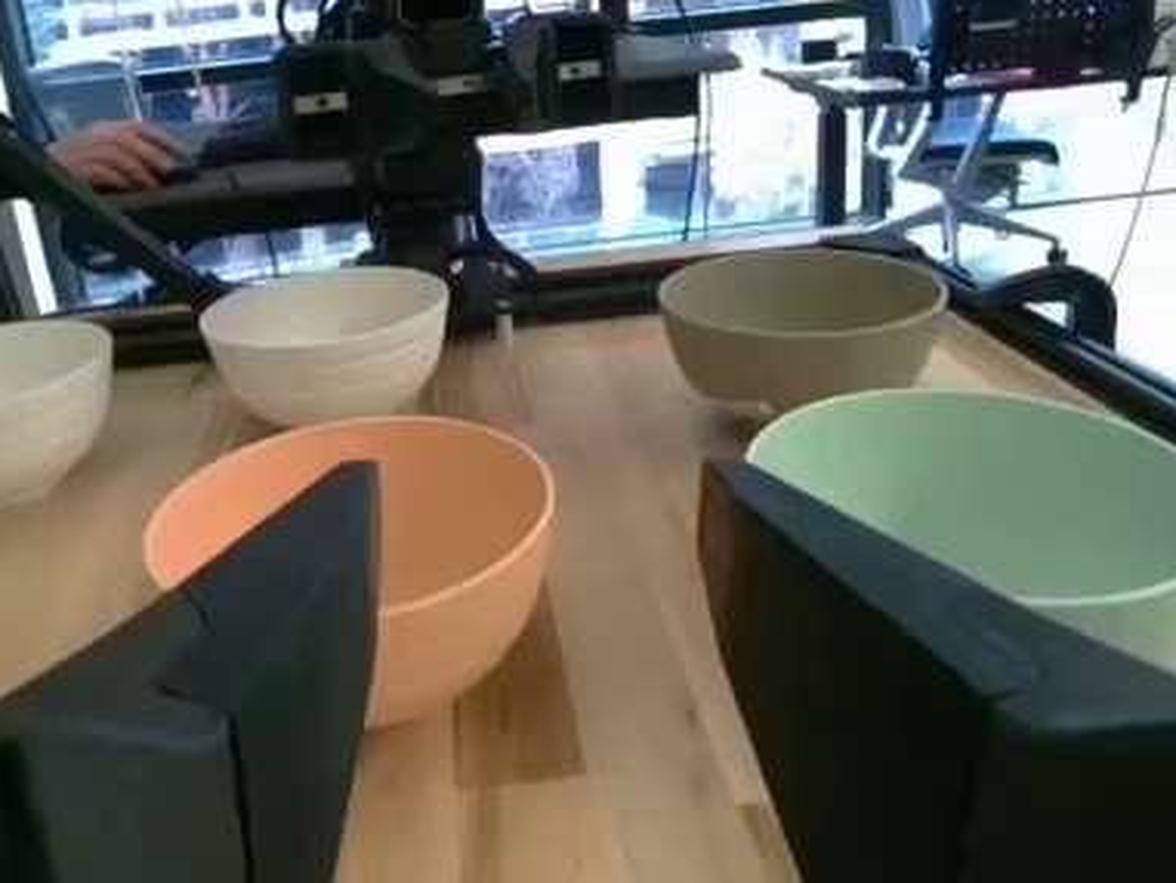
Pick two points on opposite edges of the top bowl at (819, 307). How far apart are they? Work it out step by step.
Physical size ≈ 13.4 cm
Edges: (668, 330), (936, 330)
Size in pixels = 936 − 668 = 268 px
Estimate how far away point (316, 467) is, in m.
0.429
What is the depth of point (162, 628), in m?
0.069
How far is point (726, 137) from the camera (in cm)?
352.8
